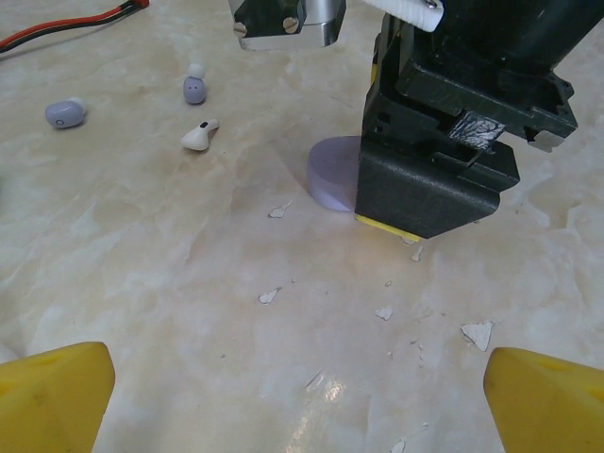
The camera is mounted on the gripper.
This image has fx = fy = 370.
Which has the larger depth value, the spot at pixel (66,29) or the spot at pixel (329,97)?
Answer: the spot at pixel (66,29)
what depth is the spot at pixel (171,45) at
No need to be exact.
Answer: around 12in
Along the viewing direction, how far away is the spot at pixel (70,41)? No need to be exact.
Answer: around 12in
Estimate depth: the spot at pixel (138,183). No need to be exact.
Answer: around 8in
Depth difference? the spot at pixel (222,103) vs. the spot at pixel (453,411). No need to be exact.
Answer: around 5in
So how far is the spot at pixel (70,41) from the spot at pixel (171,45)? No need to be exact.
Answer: around 3in
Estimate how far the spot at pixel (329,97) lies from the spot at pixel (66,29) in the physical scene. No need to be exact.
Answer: around 10in
